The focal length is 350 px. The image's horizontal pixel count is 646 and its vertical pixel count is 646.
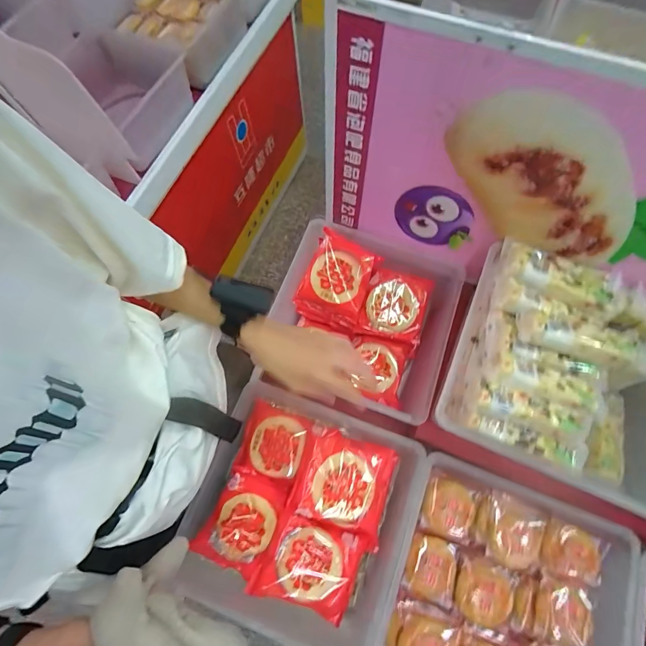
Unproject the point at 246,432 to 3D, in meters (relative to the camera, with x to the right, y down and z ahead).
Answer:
(-0.124, 0.178, 0.569)

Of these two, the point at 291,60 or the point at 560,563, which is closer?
the point at 560,563

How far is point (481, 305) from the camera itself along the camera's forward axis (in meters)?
0.52

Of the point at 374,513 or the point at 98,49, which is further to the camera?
the point at 98,49

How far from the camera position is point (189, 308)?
44.6 cm

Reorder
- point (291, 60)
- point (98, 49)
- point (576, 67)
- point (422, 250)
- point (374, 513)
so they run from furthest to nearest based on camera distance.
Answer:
point (291, 60), point (98, 49), point (422, 250), point (374, 513), point (576, 67)

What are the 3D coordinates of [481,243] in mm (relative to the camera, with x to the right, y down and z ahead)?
(256, -128, 569)

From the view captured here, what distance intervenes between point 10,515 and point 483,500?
559 millimetres

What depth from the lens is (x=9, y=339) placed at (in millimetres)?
217

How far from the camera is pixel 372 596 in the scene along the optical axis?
52.0 cm

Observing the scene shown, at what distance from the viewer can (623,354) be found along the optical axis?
0.42m

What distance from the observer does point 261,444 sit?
1.825ft

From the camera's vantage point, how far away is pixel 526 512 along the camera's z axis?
1.688 ft

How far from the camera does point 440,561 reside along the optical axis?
50.5cm

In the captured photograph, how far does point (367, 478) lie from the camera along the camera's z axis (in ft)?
1.68

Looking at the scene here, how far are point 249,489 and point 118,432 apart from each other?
11.30 inches

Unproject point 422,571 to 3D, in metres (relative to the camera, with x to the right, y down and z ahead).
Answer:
(0.145, 0.361, 0.513)

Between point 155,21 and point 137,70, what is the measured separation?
0.414 ft

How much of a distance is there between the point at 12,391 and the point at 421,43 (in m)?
0.46

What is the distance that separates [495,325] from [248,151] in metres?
1.15

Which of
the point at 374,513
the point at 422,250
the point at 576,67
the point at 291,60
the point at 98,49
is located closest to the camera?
the point at 576,67

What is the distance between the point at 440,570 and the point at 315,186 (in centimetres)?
158.4

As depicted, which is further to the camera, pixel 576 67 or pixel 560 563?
pixel 560 563
